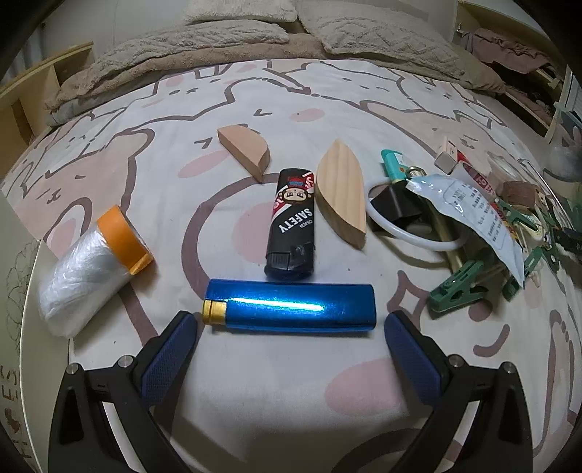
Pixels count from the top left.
1. I'm trying to figure out how much farther back the spot at pixel (x=299, y=171) is than the spot at pixel (x=228, y=350). Any idea (millimeters)? Format: JSON
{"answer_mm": 55}
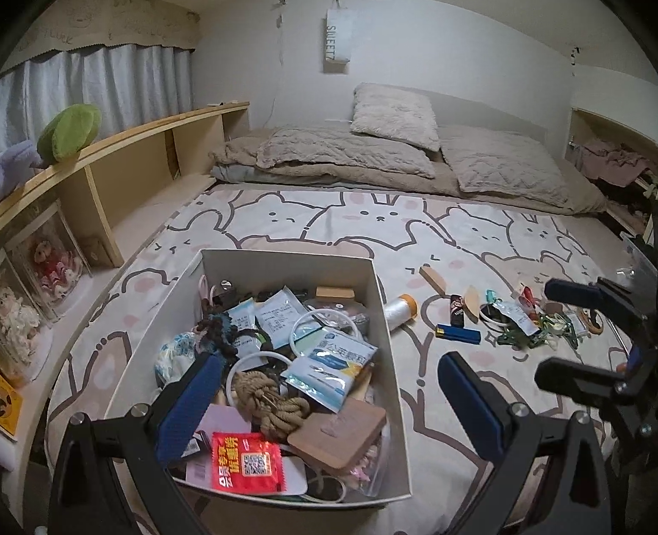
2. I'm trying to figure out how much farther back the spot at pixel (x=134, y=139) is than the spot at pixel (x=229, y=349). Any idea (millimeters)? Format: JSON
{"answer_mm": 177}
